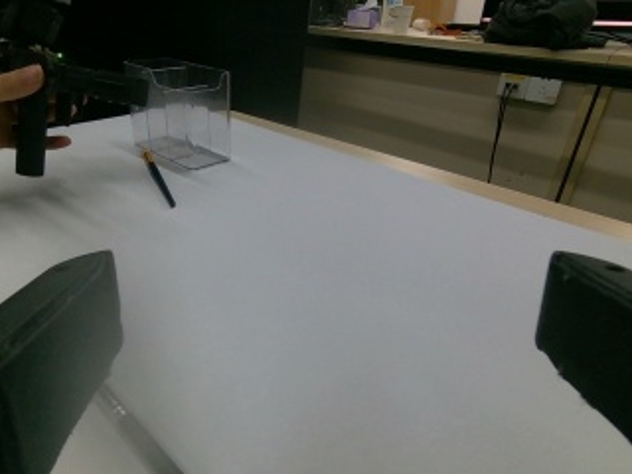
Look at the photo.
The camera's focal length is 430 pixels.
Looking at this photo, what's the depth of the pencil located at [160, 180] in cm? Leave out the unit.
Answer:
42.8
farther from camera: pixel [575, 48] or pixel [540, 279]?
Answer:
pixel [575, 48]
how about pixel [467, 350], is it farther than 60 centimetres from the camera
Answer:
No
